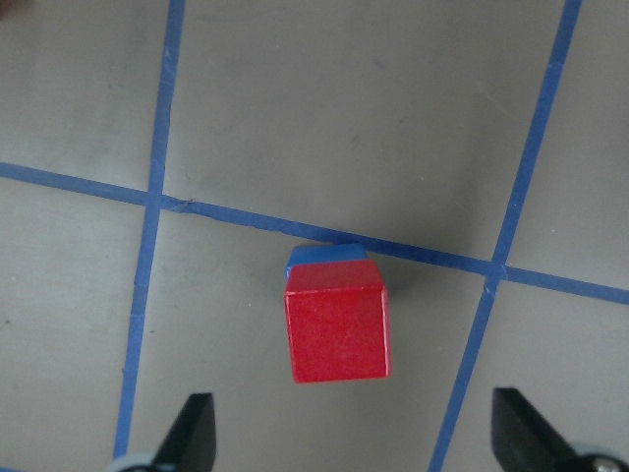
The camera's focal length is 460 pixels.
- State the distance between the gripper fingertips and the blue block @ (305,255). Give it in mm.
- 140 mm.
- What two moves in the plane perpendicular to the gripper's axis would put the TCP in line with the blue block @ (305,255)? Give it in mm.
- Left: 20 mm, then up: 31 mm.
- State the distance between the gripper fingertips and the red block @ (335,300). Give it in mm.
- 65 mm.
